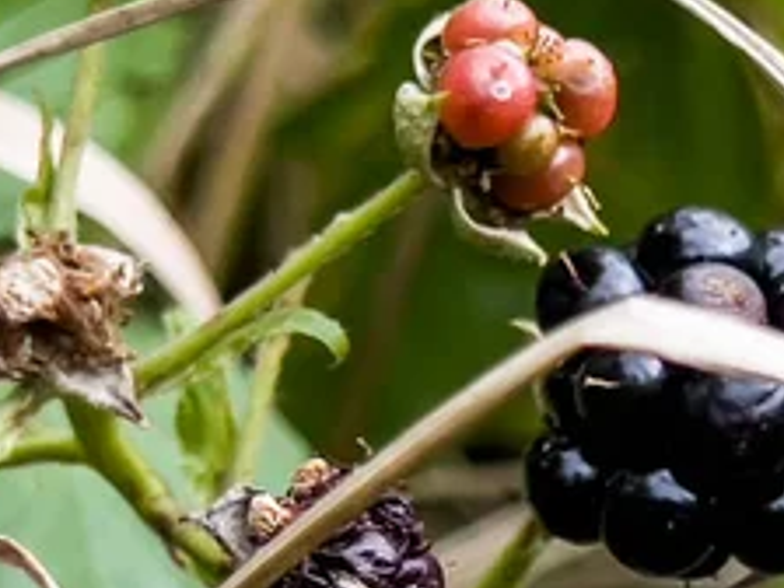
Q1. In this picture, how far from the camera is the ripe black blackberry @ (701, 425)? Answer in m. Leave out the unit.
A1. 0.181

Q2. Compute the norm of the vector from the spot at pixel (603, 512) to the ripe black blackberry @ (701, 425). Answer in m. Leave out the unit.
A2. 0.007

Q3. From where this photo was taken, how far away is the spot at pixel (103, 379)? Answer in m. Leave out the unit.
A3. 0.182

Q4. Could you check if the green leaf @ (78, 558) is closer to the camera than 0.3 metres? Write 1 for yes and 0 for no.
A4. 1

Q5. Measure the green leaf @ (78, 558) to the spot at pixel (103, 379), straight line. Answer in m. Leave out the unit.
A5. 0.036

Q6. Let me know the depth of the spot at pixel (33, 288). Answer in m. Leave out the unit.
A6. 0.179

